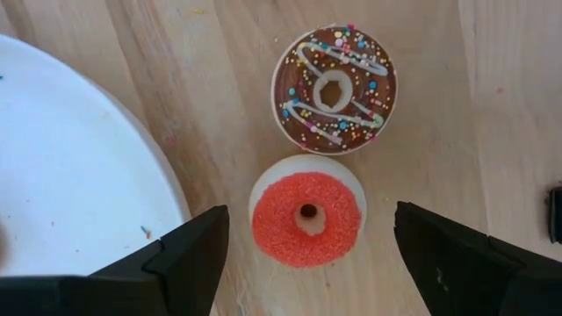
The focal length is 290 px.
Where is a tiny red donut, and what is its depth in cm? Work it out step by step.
Pixel: (301, 250)
Opposite edges: (255, 238), (355, 201)
Apparent size = sqrt((355 - 255)^2 + (238 - 201)^2) = 107 px
True size: about 4.3 cm
Depth = focal length * true size / apparent size = 290 * 4.3 / 107 = 11.7 cm
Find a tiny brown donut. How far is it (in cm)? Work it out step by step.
Pixel: (335, 86)
Opposite edges: (299, 144), (368, 36)
Apparent size = sqrt((368 - 299)^2 + (144 - 36)^2) = 128 px
True size: about 4.6 cm
Depth = focal length * true size / apparent size = 290 * 4.6 / 128 = 10.4 cm
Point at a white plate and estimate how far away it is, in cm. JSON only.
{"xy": [90, 187], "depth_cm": 13.9}
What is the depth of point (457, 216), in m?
0.13
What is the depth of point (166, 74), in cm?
12.7
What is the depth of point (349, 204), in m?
0.11
